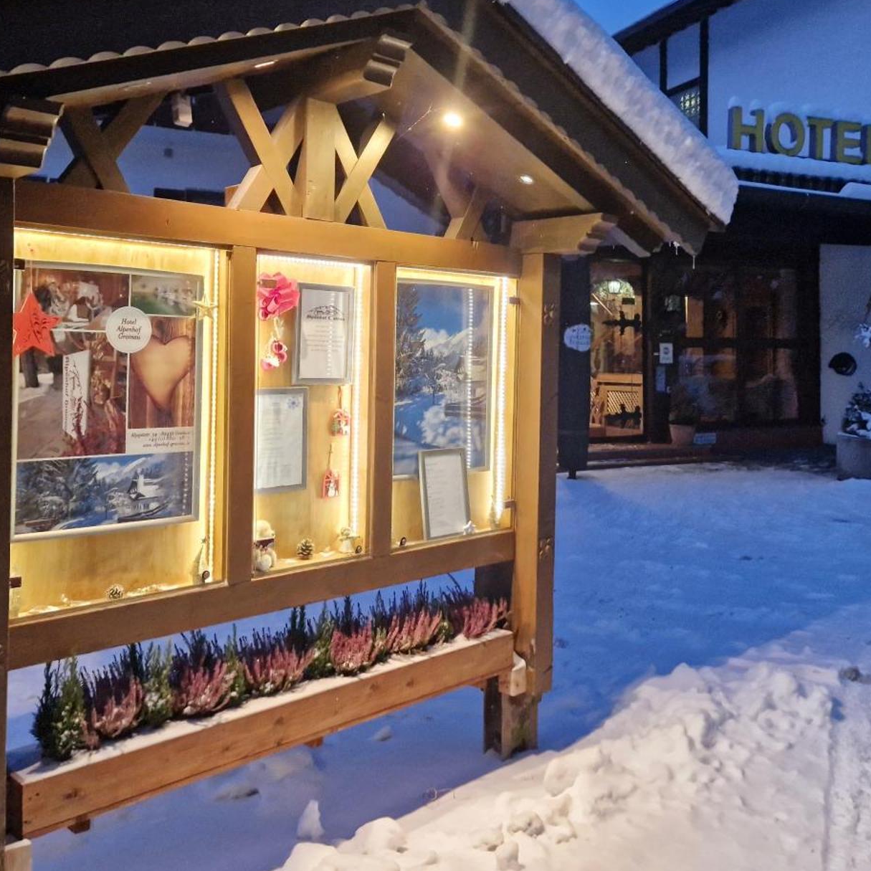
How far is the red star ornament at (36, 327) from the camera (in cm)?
285.2
